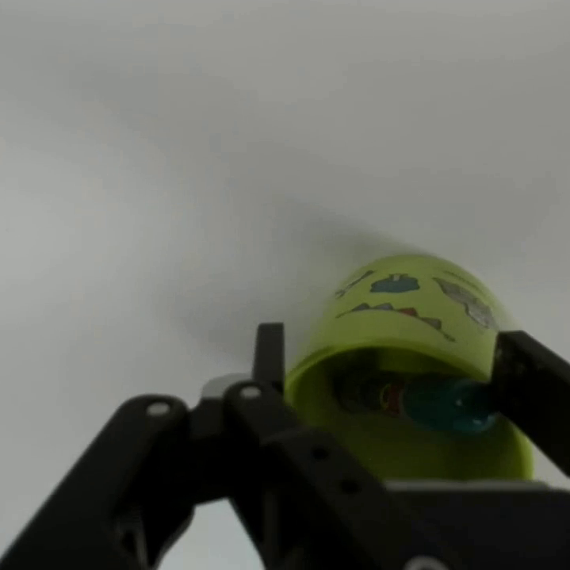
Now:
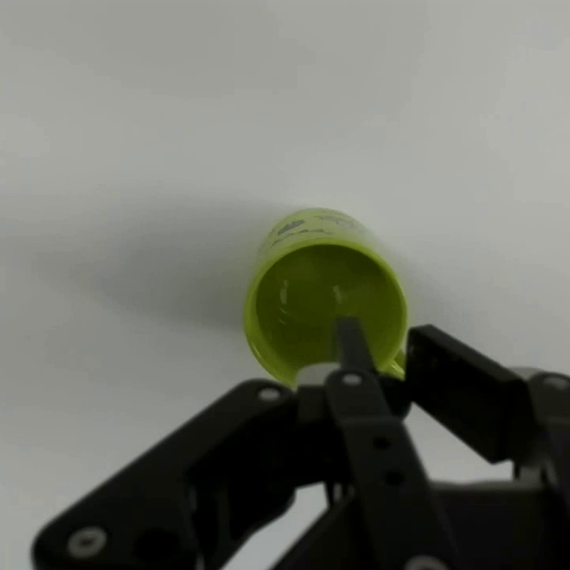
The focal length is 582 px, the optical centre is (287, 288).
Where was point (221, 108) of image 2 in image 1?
[225, 115]
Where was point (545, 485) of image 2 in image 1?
on the gripper
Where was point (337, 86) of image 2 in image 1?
[389, 122]
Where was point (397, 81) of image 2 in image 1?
[480, 135]
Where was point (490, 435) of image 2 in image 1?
on the gripper
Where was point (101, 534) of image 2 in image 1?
on the gripper
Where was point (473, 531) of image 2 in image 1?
on the gripper
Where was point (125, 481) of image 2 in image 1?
on the gripper
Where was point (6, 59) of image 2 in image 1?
out of view
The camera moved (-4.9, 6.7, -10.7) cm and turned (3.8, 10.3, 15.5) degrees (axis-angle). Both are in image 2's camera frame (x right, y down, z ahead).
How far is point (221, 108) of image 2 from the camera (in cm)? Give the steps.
Same point in image 1: (225, 115)
Lens distortion: small
Corrected for the turn = (225, 115) rotated by (-3.8, -10.3, -15.5) degrees = (78, 187)
Disparity in x = 78 − 221 = -143 px
Pixels from centre = 78 − 287 = -209 px
Depth = (focal length × move right − pixels from centre × move ahead) / disparity = (582 × (-4.9) − (-209) × (-10.7)) / (-143) = (-2851.8 − 2236.3) / (-143) = -5088.1 / (-143) = 35.6 cm
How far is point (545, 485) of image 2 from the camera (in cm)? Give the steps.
Same point in image 1: it moves with the camera, so can't triangulate
Depth by eye ≈ 9.2 cm
